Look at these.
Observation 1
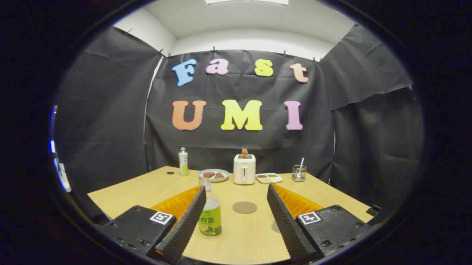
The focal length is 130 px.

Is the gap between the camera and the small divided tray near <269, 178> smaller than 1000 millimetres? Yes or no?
Yes.
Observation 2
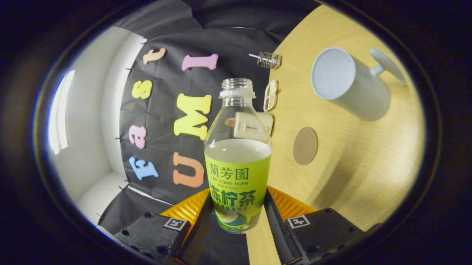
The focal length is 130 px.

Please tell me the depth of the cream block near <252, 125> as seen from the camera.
Approximately 96 millimetres.
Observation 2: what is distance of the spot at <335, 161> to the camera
Approximately 162 millimetres.
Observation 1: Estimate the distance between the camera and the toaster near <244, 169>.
Approximately 636 millimetres.
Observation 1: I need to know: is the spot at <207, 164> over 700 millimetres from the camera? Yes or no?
Yes.
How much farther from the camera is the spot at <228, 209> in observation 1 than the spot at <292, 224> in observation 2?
317 millimetres.
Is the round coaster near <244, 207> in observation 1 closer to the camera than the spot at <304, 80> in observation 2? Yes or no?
No.
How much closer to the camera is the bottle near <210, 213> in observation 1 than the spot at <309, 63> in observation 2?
83 millimetres.
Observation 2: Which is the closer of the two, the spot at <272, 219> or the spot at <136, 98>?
The spot at <272, 219>.
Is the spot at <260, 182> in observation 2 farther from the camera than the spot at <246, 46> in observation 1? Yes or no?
No.
